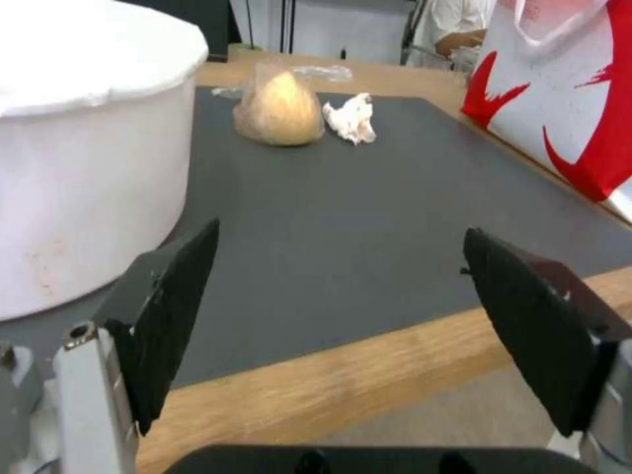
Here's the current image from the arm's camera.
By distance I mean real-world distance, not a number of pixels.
What's the straight distance from the spot at pixel (x=117, y=54) over to the spot at pixel (x=414, y=225)?
The 3D distance between the spot at pixel (x=117, y=54) and the spot at pixel (x=414, y=225) comes to 10.5in.
How far would I have to move to get from the spot at pixel (x=173, y=120) to the spot at pixel (x=102, y=325) in a straight line?
The straight-line distance between the spot at pixel (x=173, y=120) and the spot at pixel (x=102, y=325) is 5.0in.
Depth of the mat at (x=342, y=218) from the viewer?
The distance from the camera to the mat at (x=342, y=218) is 10.8in.
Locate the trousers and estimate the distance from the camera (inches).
I'd need a view that shows the trousers, and this one doesn't.
